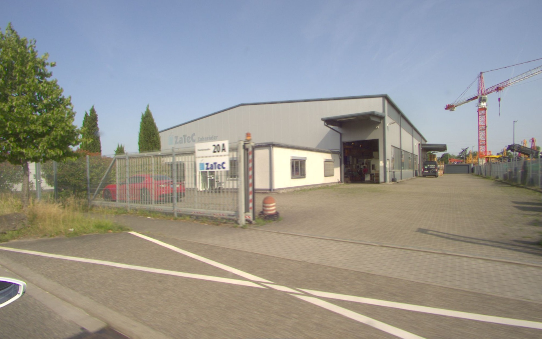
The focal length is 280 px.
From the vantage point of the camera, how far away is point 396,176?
29288 mm

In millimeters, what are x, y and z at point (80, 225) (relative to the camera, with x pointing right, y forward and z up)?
(-4905, 7110, -1243)

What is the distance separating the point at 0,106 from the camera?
674 cm

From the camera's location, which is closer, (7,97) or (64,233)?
(64,233)

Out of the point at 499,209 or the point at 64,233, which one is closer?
the point at 64,233

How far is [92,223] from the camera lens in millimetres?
7414

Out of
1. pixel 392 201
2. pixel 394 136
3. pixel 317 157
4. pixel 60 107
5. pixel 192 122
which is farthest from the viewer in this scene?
pixel 192 122

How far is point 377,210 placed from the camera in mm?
9813

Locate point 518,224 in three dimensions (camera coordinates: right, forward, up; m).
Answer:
(6.20, 6.95, -1.21)

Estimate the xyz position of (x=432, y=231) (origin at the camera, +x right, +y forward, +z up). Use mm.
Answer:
(3713, 6368, -1248)

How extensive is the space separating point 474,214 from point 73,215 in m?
12.0

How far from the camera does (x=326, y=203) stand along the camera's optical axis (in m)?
12.0

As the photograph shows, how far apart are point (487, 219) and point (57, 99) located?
12.8m

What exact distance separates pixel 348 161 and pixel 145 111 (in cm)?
3102

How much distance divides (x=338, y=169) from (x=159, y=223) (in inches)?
847

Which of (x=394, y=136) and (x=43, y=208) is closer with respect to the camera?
(x=43, y=208)

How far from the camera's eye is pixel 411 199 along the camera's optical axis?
13.3 meters

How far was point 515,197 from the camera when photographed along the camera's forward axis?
562 inches

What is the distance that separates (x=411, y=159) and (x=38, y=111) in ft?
140

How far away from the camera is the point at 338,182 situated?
87.5ft

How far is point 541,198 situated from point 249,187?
50.0 feet

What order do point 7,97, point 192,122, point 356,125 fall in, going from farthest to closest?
point 192,122 → point 356,125 → point 7,97

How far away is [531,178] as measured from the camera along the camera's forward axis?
20.0 meters
